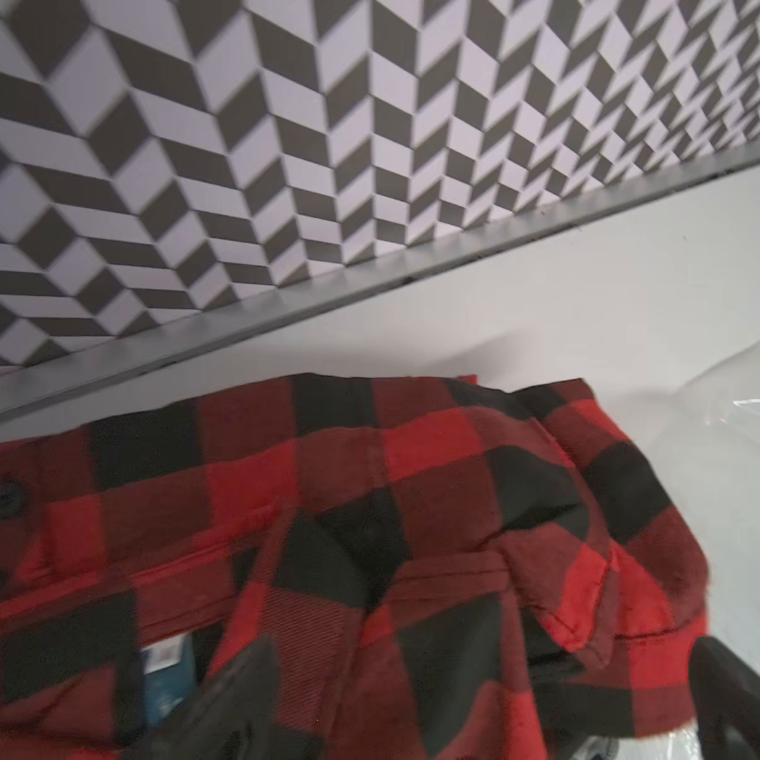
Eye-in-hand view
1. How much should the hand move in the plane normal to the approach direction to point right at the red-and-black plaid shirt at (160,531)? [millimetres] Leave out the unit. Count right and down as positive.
(-110, 35)
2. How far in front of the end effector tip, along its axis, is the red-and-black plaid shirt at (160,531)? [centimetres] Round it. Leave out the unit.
6
